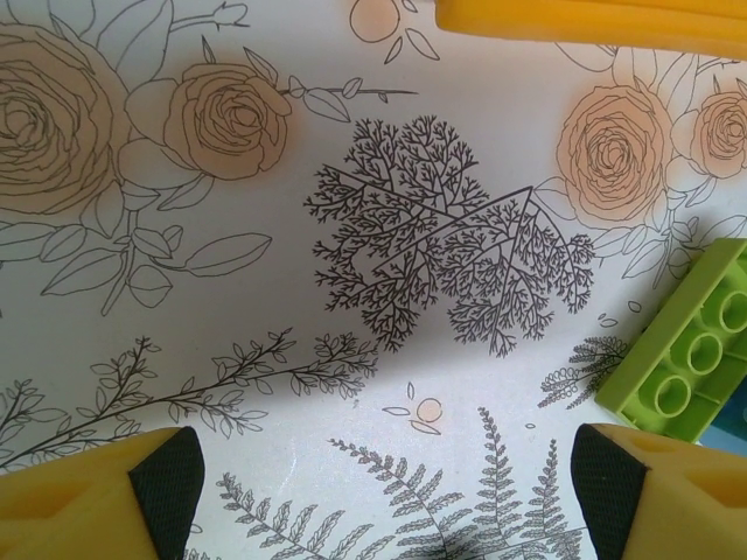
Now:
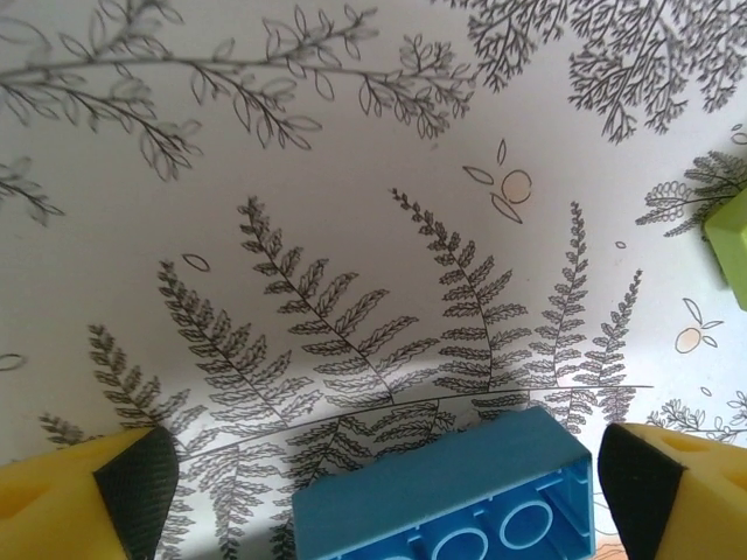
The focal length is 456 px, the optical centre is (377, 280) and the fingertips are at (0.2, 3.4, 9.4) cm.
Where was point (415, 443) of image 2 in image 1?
out of view
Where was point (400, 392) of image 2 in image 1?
out of view
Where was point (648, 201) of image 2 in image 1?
[544, 388]
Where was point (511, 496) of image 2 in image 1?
out of view
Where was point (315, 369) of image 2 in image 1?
out of view
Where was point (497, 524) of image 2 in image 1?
out of view
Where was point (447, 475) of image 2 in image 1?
out of view
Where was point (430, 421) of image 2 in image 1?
out of view
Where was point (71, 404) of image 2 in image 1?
out of view
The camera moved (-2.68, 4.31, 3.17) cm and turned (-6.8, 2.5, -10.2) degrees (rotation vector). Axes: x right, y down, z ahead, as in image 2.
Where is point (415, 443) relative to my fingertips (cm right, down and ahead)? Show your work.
Match in image 1: out of view, so can't triangulate
Estimated depth ~ 11.3 cm
Right of the camera = (x - centre x) * depth / focal length = (415 - 377) * 11.3 / 456 = 0.9 cm
Down from the camera = (y - centre y) * depth / focal length = (443 - 280) * 11.3 / 456 = 4.0 cm
Offset = (right, down, depth) - fingertips = (0.9, 4.0, 11.3) - (0.2, 3.4, 9.4) = (0.7, 0.6, 1.9) cm
Would the fingertips close on that exact spot? maybe
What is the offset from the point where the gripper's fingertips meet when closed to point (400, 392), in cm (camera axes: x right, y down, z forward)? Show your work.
Match in image 1: out of view, so can't triangulate
Estimated depth ~ 10.7 cm
Right of the camera = (x - centre x) * depth / focal length = (400 - 377) * 10.7 / 456 = 0.5 cm
Down from the camera = (y - centre y) * depth / focal length = (392 - 280) * 10.7 / 456 = 2.6 cm
Offset = (right, down, depth) - fingertips = (0.5, 2.6, 10.7) - (0.2, 3.4, 9.4) = (0.3, -0.8, 1.3) cm
Would the fingertips close on that exact spot? no
